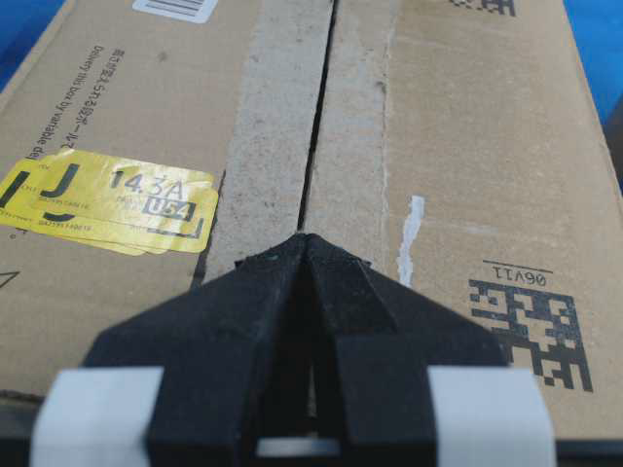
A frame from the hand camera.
distance between the surface at x=46, y=207 and the yellow sticker located at x=108, y=204 (inches):
0.6
